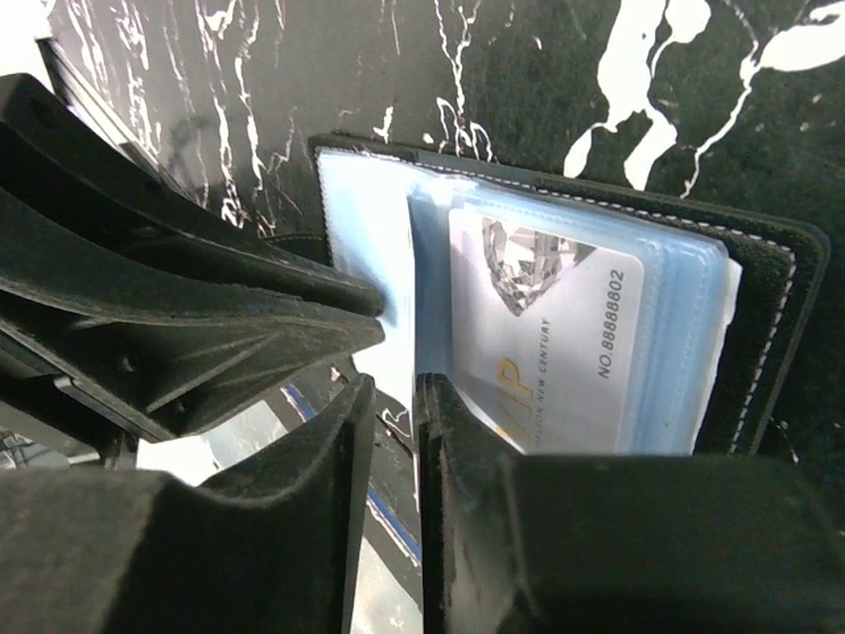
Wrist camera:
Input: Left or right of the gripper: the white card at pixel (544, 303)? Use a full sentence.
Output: In the photo, the white card at pixel (544, 303) is found to the right of the gripper.
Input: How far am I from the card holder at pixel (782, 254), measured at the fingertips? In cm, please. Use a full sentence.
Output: The separation between the fingertips and the card holder at pixel (782, 254) measures 9.7 cm.
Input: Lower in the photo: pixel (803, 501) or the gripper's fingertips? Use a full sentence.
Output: Pixel (803, 501) is lower in the photo.
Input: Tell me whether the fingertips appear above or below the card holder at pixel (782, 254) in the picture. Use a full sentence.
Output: In the picture, the fingertips are below the card holder at pixel (782, 254).
